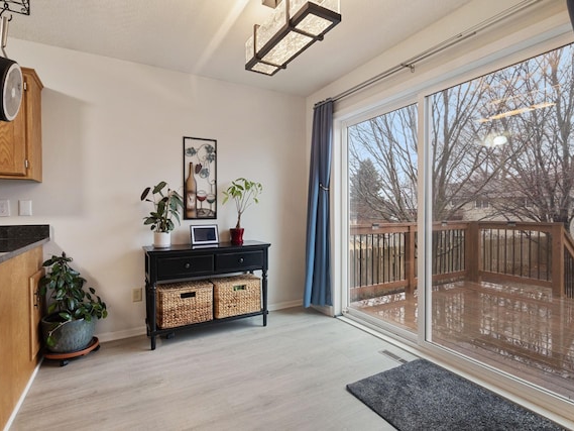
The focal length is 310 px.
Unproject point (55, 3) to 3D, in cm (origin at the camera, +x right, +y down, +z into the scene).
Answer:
(-152, -139, 196)

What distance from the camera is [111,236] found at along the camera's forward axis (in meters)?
2.69

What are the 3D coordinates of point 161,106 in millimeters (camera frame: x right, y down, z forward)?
(-1207, -1049, 2900)

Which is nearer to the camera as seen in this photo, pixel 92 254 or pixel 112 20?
pixel 112 20

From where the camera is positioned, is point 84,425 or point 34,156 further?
point 34,156

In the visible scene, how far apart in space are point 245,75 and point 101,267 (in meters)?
2.29

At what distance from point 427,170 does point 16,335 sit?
2.98 meters

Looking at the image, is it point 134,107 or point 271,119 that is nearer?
point 134,107

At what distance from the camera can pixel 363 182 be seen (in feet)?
10.6

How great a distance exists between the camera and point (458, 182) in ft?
7.59

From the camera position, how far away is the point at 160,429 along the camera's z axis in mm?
1586

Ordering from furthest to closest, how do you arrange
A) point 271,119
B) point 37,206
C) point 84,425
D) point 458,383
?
point 271,119 → point 37,206 → point 458,383 → point 84,425

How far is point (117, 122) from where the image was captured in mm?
2713

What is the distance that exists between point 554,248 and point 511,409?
95 centimetres

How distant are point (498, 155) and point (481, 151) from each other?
0.38 feet

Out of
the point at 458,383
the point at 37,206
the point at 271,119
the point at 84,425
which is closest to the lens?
the point at 84,425

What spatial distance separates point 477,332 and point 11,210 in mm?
3628

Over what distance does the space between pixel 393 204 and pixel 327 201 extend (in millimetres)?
750

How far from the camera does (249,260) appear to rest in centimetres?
296

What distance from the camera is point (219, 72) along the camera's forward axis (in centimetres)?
301

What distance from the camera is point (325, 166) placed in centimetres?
331

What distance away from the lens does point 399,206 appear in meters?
2.81

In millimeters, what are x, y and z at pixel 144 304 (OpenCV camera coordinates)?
(-1341, 836, 2829)
